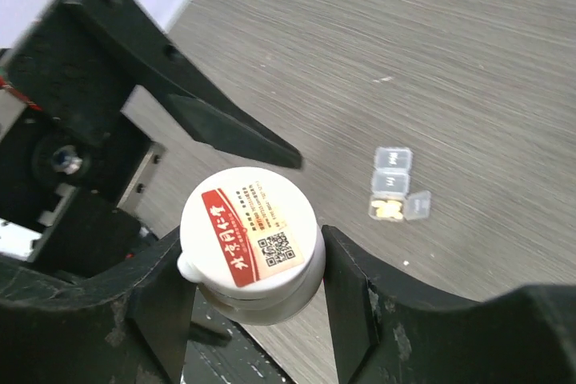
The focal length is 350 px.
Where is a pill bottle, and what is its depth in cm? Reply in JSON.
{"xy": [250, 259], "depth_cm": 9.3}
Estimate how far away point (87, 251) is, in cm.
17.0
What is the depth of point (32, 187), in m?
0.156
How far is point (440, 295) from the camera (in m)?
0.075
